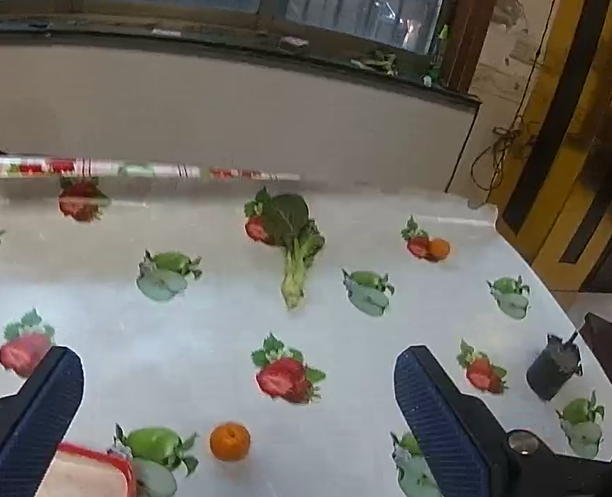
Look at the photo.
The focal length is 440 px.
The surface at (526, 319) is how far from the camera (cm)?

Somewhere near 63.0 cm.

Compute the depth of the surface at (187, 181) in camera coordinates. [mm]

About 591 mm.

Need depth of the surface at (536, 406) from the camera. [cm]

About 49.7 cm.

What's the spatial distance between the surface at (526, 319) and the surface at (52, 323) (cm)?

Close to 66.2 cm.

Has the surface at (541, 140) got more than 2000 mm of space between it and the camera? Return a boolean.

false

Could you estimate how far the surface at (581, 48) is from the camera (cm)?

It's 117.9 cm away.

